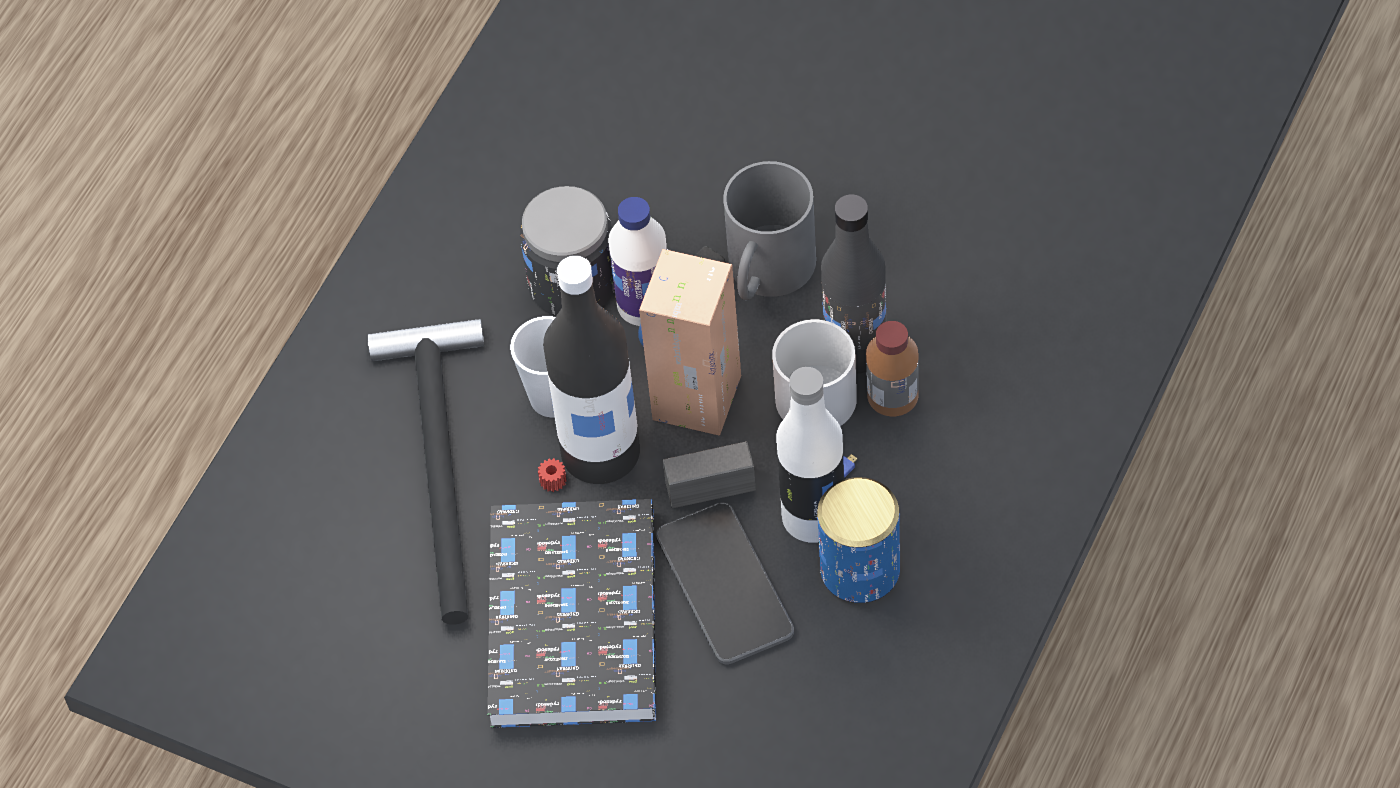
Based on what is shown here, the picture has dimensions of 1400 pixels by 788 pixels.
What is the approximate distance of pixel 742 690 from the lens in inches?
131.19

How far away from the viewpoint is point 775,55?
3.730m

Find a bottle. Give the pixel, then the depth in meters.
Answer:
(854,278), 3.388 meters

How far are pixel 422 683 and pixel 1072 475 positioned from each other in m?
0.640

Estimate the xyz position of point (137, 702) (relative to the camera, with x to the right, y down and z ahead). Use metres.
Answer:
(-0.518, 0.284, 3.360)

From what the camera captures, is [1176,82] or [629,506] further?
[1176,82]

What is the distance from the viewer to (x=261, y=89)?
4508mm

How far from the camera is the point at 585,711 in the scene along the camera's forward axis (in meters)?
3.306

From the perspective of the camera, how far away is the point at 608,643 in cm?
333.8

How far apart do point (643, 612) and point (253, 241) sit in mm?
1200

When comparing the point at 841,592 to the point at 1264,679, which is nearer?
the point at 841,592

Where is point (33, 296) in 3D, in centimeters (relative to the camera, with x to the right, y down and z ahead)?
(-79.5, -11.6, 435.6)

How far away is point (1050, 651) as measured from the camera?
4.019 meters

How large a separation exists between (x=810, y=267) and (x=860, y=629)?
1.308ft

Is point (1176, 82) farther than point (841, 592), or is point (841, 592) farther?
point (1176, 82)

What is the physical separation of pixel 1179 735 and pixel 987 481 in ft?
2.101

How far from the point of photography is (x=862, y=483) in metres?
3.317

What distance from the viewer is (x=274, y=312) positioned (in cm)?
432.4
